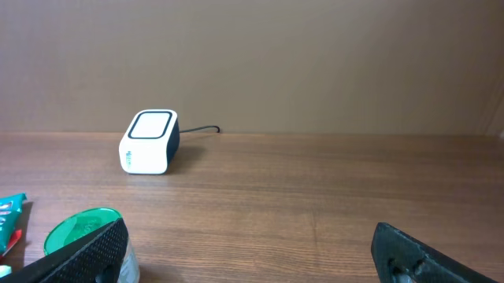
distance left right from fingers to the green-lidded jar? Round it. Answer: The lateral move that lines the hand up with the green-lidded jar is 16 cm left.
Is the small white scanner left or right of the robot hand? Answer: Measured against the claw, the small white scanner lies left.
Would moving the gripper 7 cm in its pointing direction leave it still before the green-lidded jar? Answer: yes
